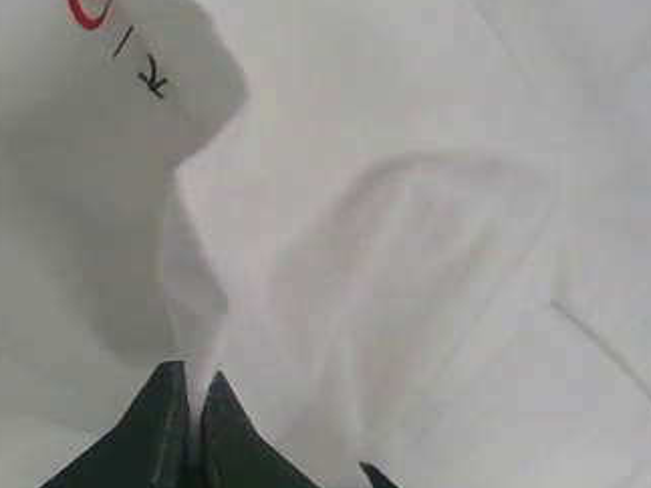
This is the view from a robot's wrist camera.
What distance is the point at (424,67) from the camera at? approx. 259 mm
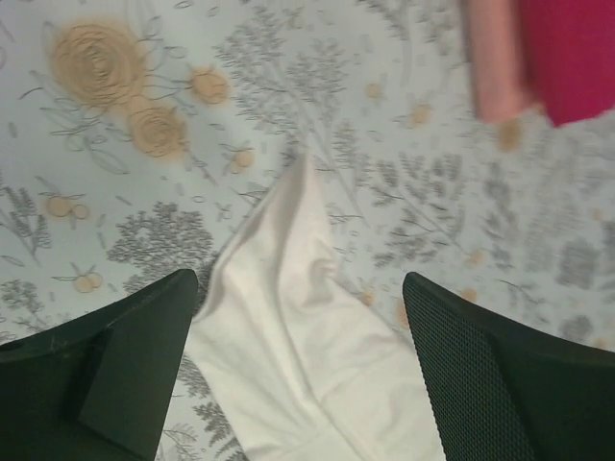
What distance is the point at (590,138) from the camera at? approx. 311 mm
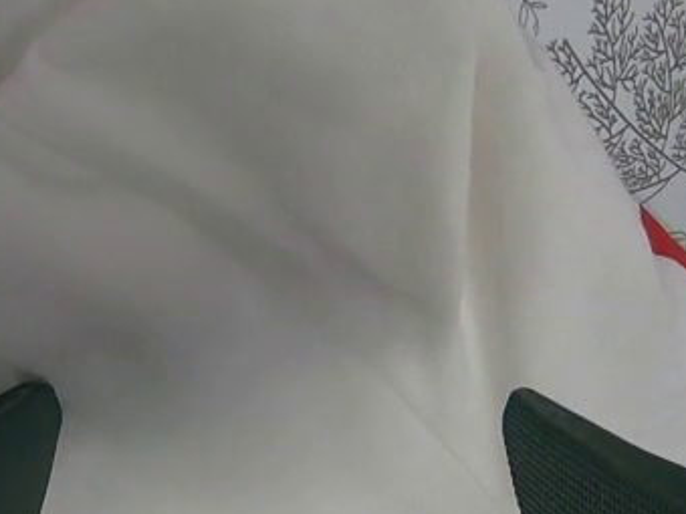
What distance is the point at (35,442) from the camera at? approx. 133 mm
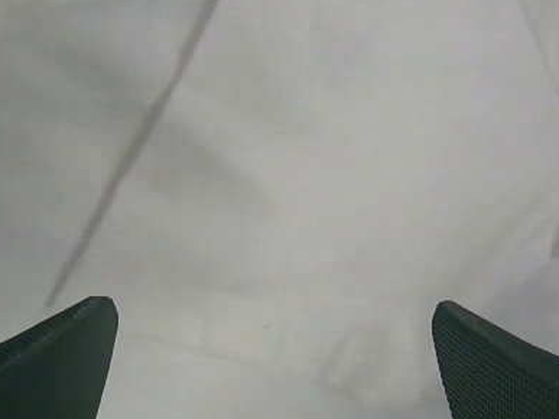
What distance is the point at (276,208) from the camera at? approx. 225 mm
